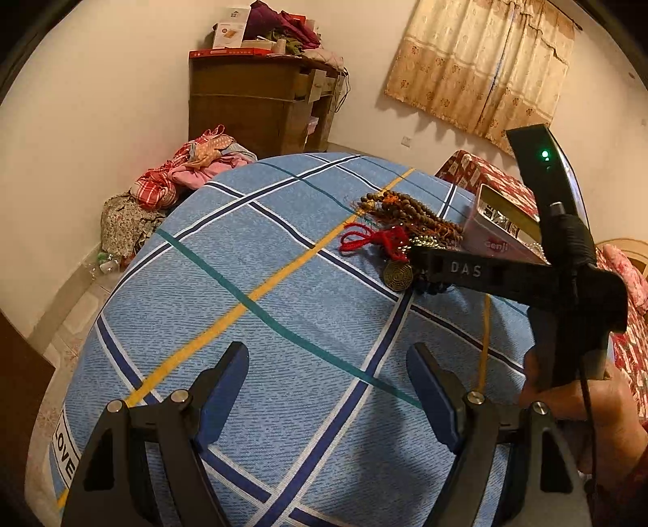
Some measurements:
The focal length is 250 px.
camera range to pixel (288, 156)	30 centimetres
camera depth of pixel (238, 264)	16 centimetres
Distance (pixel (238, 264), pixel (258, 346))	6 centimetres
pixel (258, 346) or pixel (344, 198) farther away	pixel (344, 198)
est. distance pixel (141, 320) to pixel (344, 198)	22 centimetres
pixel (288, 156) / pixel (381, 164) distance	15 centimetres
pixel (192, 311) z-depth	12 centimetres
